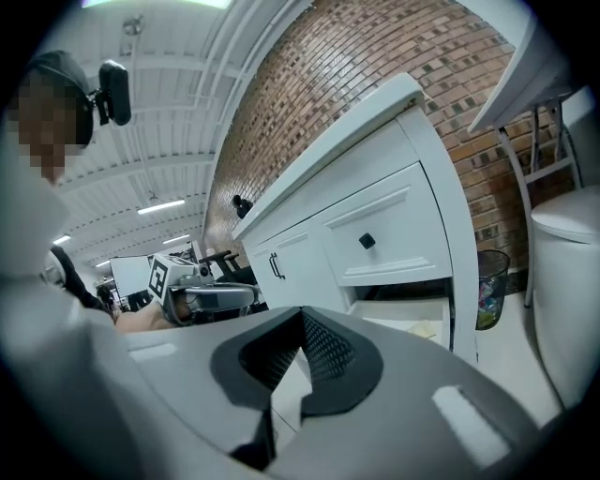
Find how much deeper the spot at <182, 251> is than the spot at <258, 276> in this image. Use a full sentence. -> The depth of the spot at <182, 251> minus the depth of the spot at <258, 276> comes out to 2.74 meters.
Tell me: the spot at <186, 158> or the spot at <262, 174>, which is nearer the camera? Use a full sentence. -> Between the spot at <186, 158> and the spot at <262, 174>, the one more in the foreground is the spot at <262, 174>.
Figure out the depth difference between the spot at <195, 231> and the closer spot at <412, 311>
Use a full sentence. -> Along the viewing axis, the spot at <195, 231> lies beyond the spot at <412, 311> by 3.77 meters.
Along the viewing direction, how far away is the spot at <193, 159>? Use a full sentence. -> From the viewpoint of this photo, the spot at <193, 159> is 2.10 meters away.
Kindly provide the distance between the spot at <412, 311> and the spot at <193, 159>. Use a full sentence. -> Measured in 3D, the distance from the spot at <412, 311> to the spot at <193, 159> is 3.39 meters.
